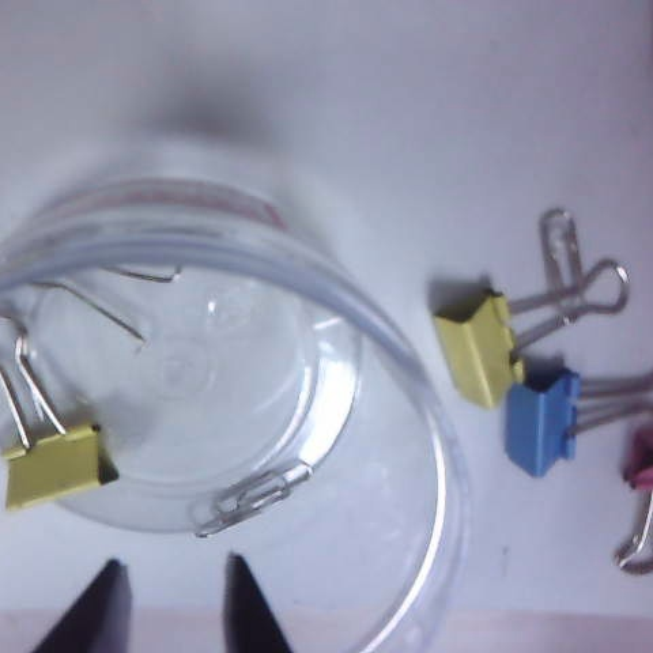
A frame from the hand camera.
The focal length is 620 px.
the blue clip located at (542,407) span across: 18 millimeters
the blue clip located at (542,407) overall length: 27 millimeters
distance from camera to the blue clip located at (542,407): 155 millimeters
